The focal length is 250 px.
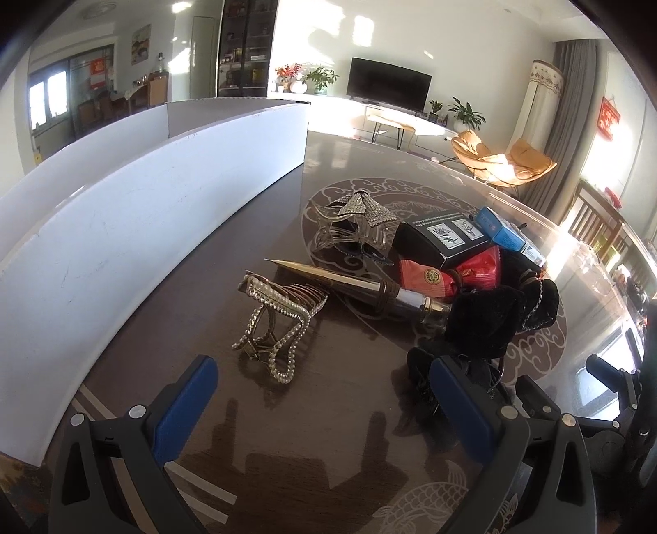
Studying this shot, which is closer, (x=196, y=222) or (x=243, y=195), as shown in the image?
(x=196, y=222)

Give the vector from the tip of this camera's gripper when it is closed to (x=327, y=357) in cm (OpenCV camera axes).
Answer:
(0.4, 0.9, 1.7)

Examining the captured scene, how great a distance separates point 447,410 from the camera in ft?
0.278

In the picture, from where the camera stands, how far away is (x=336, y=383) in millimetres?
137

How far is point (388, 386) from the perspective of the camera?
5.45 inches

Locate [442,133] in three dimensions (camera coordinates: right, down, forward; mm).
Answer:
(1280, -1597, 2097)

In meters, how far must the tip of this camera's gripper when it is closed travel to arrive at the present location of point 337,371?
0.022

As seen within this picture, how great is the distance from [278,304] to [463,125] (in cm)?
296.8

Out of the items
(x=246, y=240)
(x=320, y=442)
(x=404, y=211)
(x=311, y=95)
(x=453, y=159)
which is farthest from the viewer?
(x=311, y=95)

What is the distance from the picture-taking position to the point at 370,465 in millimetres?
105

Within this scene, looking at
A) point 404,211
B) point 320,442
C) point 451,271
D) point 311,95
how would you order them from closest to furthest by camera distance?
point 320,442, point 451,271, point 404,211, point 311,95

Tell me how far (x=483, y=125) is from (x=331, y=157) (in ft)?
9.167

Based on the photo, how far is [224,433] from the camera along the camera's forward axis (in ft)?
0.354

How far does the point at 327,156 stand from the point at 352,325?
332 mm

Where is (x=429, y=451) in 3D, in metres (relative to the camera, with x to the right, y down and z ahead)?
(0.061, 0.094, 0.111)

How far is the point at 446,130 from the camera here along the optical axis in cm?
205.9

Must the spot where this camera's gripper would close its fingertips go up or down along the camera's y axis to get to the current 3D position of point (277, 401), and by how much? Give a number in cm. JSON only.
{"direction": "down", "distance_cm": 2.9}

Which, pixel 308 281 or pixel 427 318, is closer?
pixel 427 318

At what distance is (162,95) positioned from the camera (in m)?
2.501

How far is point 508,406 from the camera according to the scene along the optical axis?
0.061 meters

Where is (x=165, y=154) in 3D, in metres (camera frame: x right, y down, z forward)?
(-0.102, -0.085, 0.125)

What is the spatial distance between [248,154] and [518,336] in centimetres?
30.6

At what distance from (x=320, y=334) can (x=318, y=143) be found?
41.8cm

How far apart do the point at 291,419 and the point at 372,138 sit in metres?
2.848

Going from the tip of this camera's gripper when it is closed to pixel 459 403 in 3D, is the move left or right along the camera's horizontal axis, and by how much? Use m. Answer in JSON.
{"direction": "right", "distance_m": 0.052}

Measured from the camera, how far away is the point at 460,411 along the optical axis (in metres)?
0.075

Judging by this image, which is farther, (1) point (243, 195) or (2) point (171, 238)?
(1) point (243, 195)
